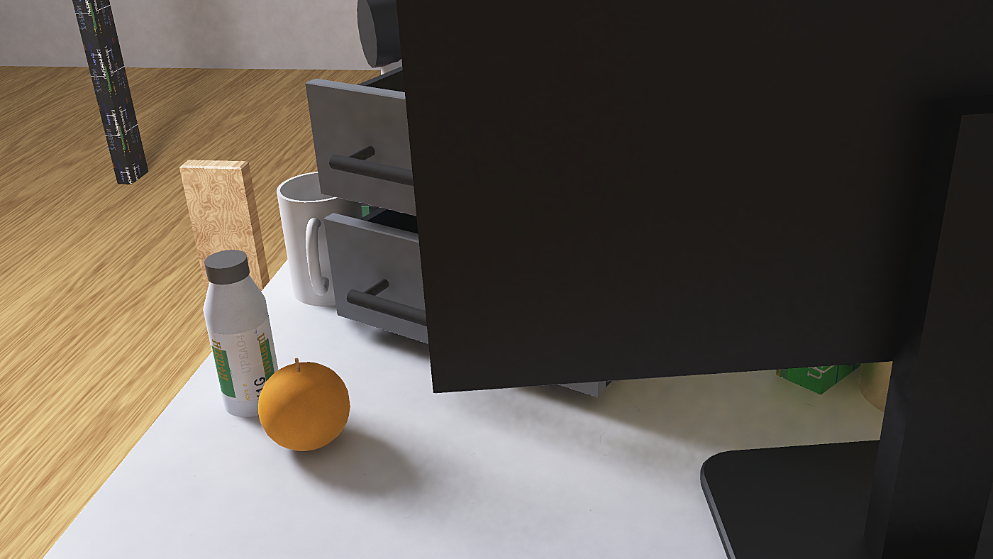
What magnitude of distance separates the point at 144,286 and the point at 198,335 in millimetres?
350

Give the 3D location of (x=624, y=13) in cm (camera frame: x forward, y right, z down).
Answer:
(43.5, 5.7, -11.9)

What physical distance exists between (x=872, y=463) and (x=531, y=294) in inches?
11.58

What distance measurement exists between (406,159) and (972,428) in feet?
1.349

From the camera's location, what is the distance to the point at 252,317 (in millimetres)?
709

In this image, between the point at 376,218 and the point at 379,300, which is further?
the point at 376,218

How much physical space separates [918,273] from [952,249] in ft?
0.084

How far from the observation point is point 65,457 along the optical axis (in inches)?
76.97

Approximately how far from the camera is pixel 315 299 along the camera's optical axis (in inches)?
34.97

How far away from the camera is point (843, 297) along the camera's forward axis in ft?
1.673

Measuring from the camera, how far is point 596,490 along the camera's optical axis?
0.648m

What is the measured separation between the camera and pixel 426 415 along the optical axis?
733mm

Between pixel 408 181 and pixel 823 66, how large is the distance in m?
0.311

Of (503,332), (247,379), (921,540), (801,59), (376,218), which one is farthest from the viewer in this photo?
(376,218)

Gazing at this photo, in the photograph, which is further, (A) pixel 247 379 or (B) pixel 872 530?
(A) pixel 247 379

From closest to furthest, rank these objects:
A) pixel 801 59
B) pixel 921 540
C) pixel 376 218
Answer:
pixel 801 59
pixel 921 540
pixel 376 218

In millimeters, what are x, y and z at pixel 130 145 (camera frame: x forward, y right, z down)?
(3248, -1215, -444)

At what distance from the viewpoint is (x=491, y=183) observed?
1.541 ft

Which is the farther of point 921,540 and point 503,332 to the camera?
point 921,540

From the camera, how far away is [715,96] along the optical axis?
1.494 ft

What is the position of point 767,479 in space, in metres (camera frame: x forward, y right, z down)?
(0.634, 0.176, 0.130)

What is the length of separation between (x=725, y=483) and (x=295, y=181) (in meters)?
0.479

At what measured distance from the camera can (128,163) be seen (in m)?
3.240
